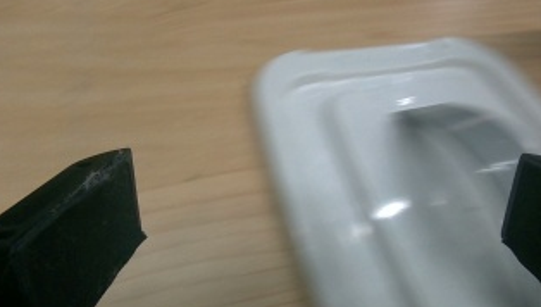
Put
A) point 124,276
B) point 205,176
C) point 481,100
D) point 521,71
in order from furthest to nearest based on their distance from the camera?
point 521,71
point 481,100
point 205,176
point 124,276

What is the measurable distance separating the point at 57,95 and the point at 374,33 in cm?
20.2

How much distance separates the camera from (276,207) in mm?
173

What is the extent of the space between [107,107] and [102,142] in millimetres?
23

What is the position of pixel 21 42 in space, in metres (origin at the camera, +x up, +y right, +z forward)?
(0.066, -0.147, 0.225)

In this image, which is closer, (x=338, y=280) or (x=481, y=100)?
(x=338, y=280)

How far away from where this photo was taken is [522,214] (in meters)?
0.08

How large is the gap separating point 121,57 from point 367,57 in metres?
0.15

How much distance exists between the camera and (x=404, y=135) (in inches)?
7.96

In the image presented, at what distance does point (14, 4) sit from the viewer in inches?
9.68

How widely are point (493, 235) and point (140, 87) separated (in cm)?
19.6

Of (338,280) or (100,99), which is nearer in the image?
(338,280)

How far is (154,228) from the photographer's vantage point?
0.16m

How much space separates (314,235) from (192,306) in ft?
0.19

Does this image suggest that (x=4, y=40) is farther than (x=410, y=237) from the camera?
Yes

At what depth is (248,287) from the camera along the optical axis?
0.15m

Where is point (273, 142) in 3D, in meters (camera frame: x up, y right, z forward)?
(0.006, 0.001, 0.192)

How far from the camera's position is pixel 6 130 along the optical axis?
186 millimetres

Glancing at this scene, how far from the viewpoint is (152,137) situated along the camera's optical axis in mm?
191

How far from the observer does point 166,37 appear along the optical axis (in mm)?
238

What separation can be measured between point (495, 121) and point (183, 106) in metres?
0.18

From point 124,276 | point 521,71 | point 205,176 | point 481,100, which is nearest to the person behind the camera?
point 124,276

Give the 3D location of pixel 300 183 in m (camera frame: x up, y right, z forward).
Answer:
(-0.014, 0.014, 0.175)
